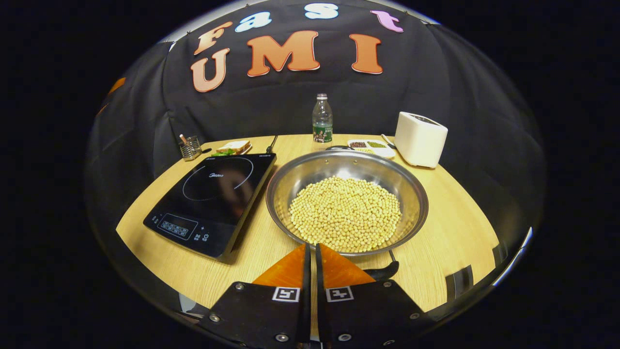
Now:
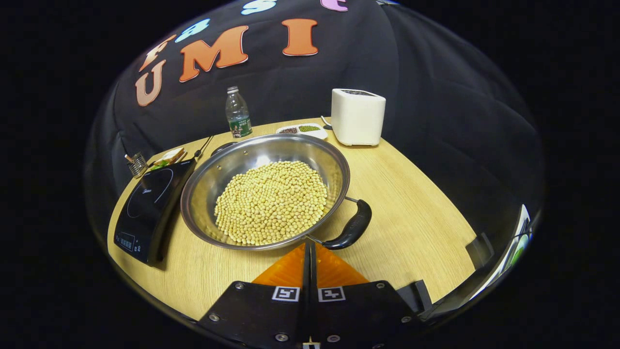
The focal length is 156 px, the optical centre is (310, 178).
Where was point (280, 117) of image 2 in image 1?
[346, 129]
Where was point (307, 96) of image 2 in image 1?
[371, 113]
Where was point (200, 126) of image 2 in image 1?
[262, 123]
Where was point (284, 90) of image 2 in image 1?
[351, 104]
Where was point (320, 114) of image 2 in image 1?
[382, 132]
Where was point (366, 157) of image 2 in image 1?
[426, 177]
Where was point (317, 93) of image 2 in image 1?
[379, 111]
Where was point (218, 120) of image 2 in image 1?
[284, 122]
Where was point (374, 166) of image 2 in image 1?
[432, 187]
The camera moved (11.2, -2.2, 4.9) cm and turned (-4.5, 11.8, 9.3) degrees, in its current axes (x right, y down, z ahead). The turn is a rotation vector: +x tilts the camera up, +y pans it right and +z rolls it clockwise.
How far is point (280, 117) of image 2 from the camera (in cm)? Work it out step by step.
In image 1: (346, 129)
Lens distortion: too large to triangulate
Estimated depth ≈ 68.9 cm
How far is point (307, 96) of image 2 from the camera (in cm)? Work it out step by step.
In image 1: (371, 113)
Lens distortion: too large to triangulate
Estimated depth ≈ 64.3 cm
